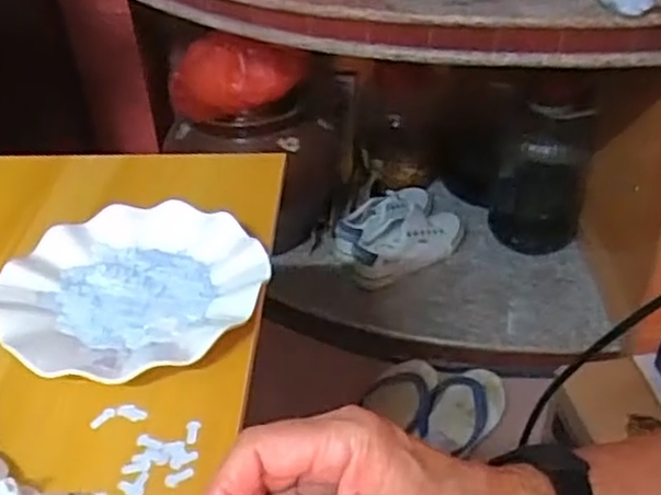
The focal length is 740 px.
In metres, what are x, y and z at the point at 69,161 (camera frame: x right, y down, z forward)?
(-0.253, -0.084, 0.719)

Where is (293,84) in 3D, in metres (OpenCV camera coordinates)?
(-0.058, -0.255, 1.160)

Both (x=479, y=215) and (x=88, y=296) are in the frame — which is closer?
(x=88, y=296)

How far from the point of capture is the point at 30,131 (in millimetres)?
1330

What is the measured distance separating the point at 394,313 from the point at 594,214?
1.188 feet

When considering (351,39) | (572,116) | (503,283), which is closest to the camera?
(351,39)

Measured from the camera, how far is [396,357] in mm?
1230

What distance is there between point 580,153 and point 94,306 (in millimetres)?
912

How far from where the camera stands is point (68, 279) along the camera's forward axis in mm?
549

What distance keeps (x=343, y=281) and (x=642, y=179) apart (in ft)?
1.678

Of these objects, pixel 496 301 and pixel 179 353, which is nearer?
pixel 179 353

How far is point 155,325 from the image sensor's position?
1.697 feet

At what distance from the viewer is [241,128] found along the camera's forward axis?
1196 millimetres

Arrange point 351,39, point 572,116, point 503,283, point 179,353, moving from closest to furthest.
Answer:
point 179,353 → point 351,39 → point 572,116 → point 503,283

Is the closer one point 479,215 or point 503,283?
point 503,283

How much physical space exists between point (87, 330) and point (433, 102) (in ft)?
3.347

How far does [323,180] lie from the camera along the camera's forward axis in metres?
1.345

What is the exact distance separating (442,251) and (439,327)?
0.579ft

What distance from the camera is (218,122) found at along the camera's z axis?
1193 millimetres

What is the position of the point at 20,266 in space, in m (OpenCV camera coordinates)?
(-0.228, 0.014, 0.546)

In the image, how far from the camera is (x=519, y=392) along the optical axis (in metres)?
1.144

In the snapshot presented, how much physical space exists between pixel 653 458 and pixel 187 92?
0.995 metres

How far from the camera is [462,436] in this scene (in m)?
1.076
